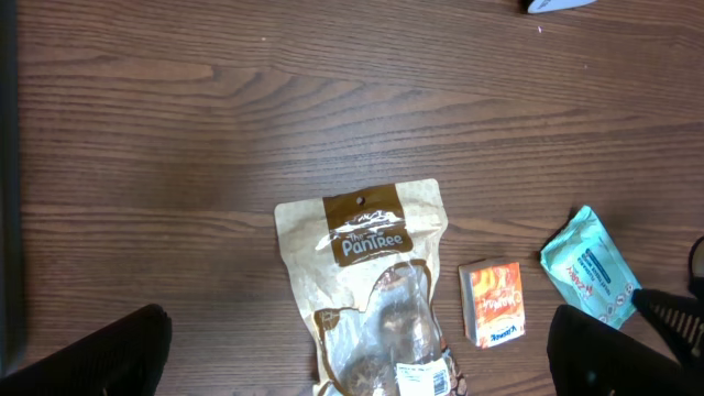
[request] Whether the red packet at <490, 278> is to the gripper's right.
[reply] Yes
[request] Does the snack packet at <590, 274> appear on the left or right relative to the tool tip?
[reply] Looks like right.
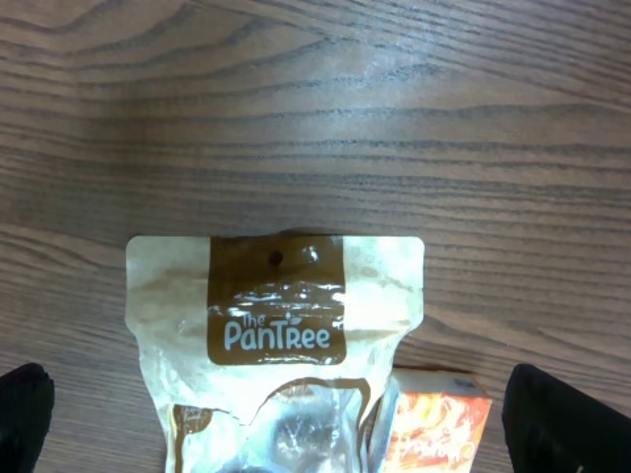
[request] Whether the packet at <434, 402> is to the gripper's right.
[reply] Yes
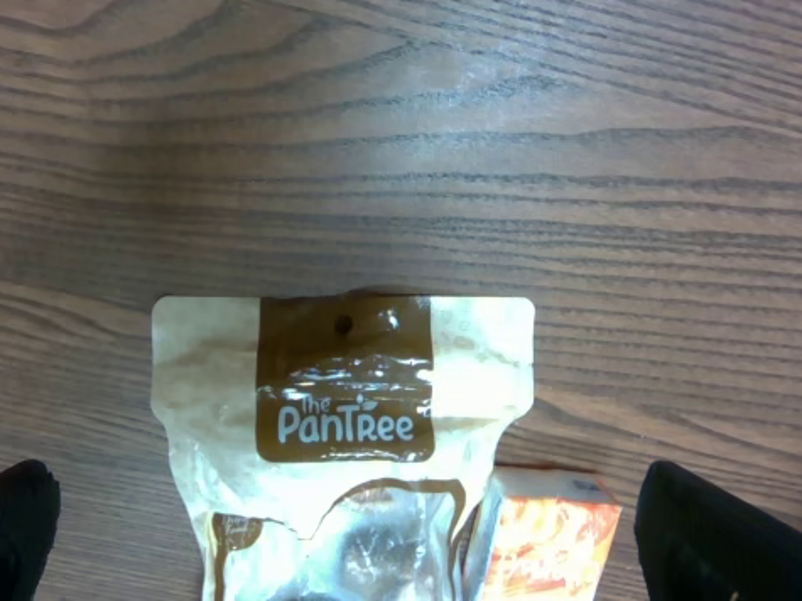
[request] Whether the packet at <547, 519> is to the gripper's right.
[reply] Yes
